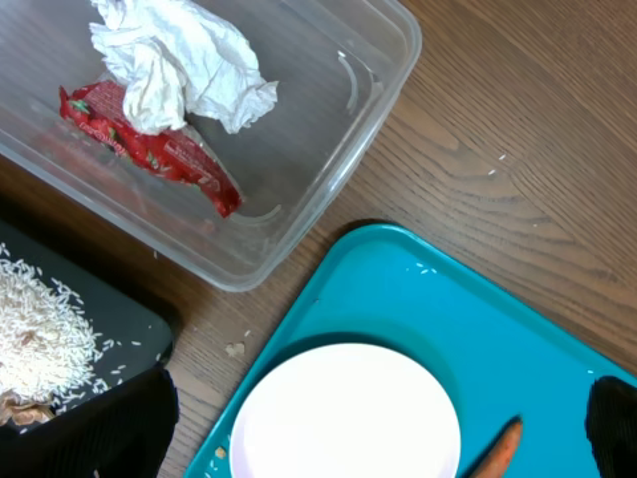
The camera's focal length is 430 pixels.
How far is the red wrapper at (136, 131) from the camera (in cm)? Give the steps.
Actual span ≈ 12.9 cm
Opposite edges: (76, 91), (239, 202)
Apparent span = √((239 − 76)² + (202 − 91)²) = 197 px
Distance from the camera = focal length × actual span ÷ apparent span = 430 × 12.9 ÷ 197 = 28.2 cm
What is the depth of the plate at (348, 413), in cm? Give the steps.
Actual span ≈ 17.4 cm
Opposite edges: (240, 410), (454, 410)
Apparent span = 454 − 240 = 214 px
Distance from the camera = focal length × actual span ÷ apparent span = 430 × 17.4 ÷ 214 = 35.0 cm
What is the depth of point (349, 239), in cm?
33.8
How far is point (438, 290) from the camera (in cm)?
36.1
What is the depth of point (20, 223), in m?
0.320
